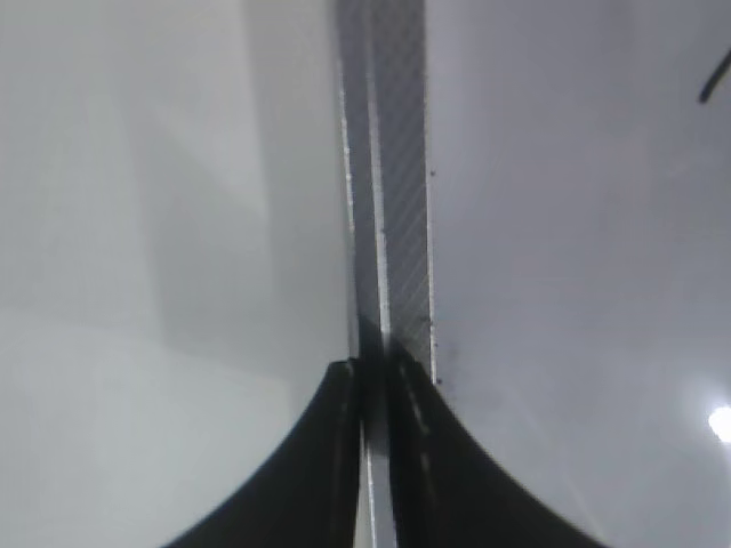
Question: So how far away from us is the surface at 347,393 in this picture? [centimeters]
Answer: About 10.0 cm.

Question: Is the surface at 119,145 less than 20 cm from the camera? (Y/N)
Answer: Y

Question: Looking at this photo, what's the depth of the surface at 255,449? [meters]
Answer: 0.153 m.

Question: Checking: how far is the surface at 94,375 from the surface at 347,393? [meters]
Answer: About 0.078 m.

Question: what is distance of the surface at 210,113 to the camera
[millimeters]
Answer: It's roughly 128 mm from the lens.

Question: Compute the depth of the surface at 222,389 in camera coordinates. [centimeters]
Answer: It's roughly 14.8 cm from the lens.

